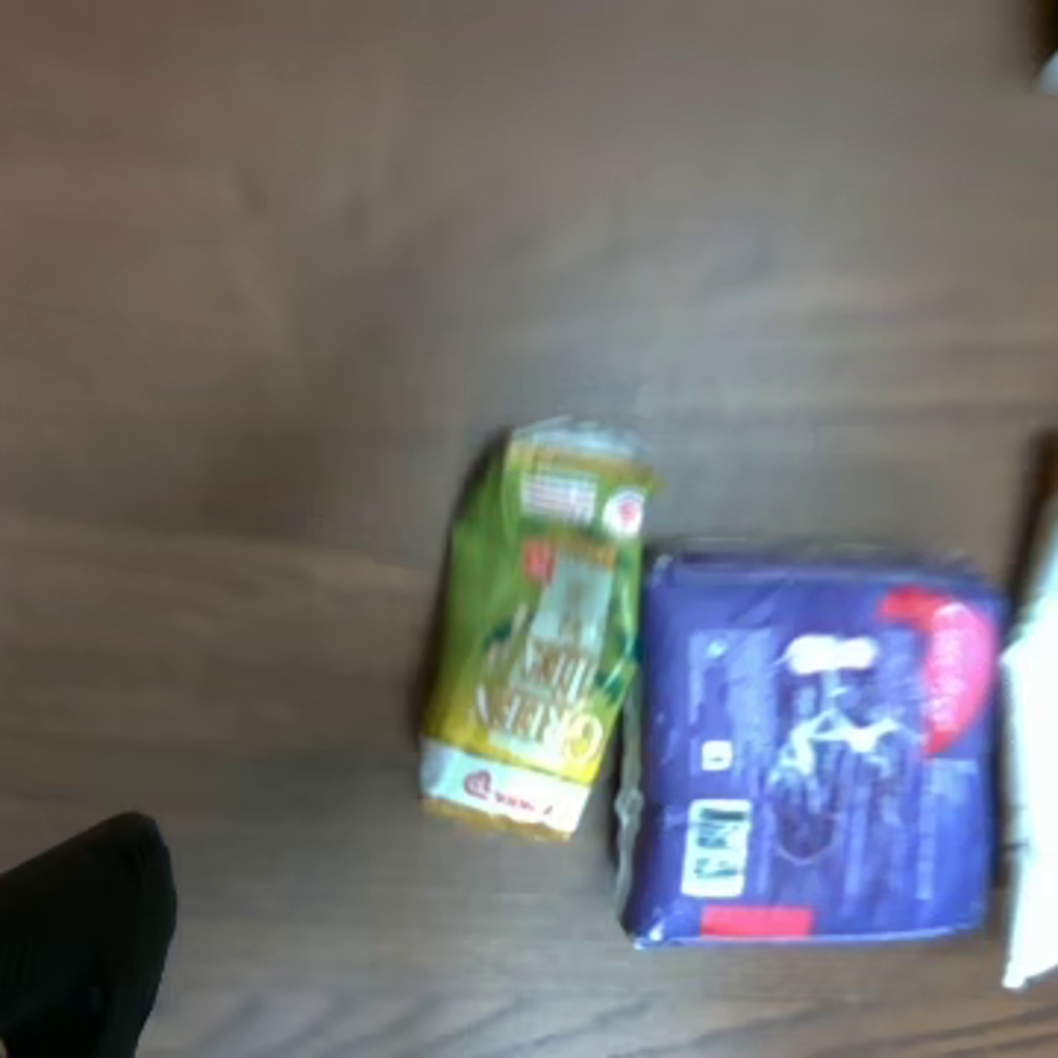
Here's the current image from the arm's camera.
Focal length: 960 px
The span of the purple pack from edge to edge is 4.8 inches.
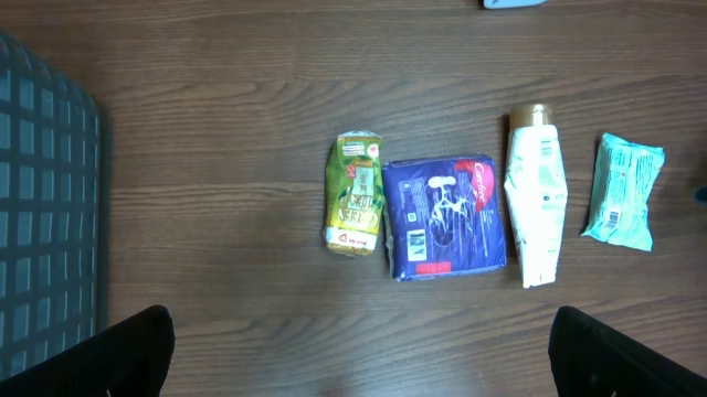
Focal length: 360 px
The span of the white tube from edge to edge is 2.6 inches.
